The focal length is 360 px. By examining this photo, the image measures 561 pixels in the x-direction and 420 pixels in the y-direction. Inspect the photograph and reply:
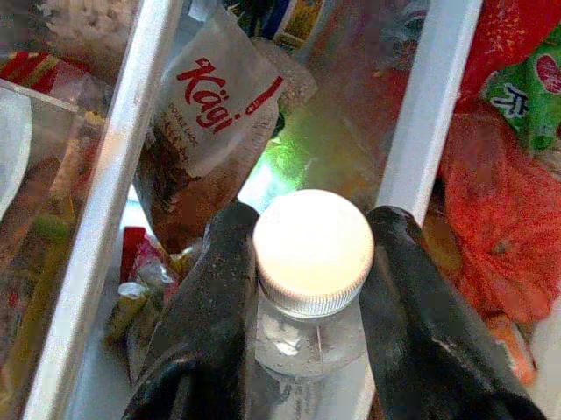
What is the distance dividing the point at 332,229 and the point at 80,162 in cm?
10.3

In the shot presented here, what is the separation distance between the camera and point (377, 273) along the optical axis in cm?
7.6

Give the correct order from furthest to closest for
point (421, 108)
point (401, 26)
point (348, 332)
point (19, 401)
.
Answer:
point (401, 26), point (421, 108), point (19, 401), point (348, 332)

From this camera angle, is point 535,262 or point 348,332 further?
point 535,262

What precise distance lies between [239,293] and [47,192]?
9.4 centimetres

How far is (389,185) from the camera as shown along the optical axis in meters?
0.228

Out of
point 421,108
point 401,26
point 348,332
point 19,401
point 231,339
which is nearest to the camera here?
point 231,339

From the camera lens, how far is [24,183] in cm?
11.4

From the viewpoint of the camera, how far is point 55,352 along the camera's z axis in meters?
0.135

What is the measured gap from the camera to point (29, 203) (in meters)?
0.115

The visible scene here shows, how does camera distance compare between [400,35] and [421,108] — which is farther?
[400,35]

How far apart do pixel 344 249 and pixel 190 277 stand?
0.033 metres

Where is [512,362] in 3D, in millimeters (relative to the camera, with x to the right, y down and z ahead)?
(185, 124, 287)

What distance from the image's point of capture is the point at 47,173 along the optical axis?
0.398ft

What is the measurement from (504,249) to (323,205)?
0.248 meters

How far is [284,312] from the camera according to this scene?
8.5cm

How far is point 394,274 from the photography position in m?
0.071

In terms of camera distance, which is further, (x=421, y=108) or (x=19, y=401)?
(x=421, y=108)

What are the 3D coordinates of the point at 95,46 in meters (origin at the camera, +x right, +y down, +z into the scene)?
(-0.075, -0.065, 0.142)

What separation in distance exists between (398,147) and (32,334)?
0.213m

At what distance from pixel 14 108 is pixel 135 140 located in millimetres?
40

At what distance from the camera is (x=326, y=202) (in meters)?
0.085

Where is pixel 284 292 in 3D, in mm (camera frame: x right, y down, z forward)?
(0, 18, 76)
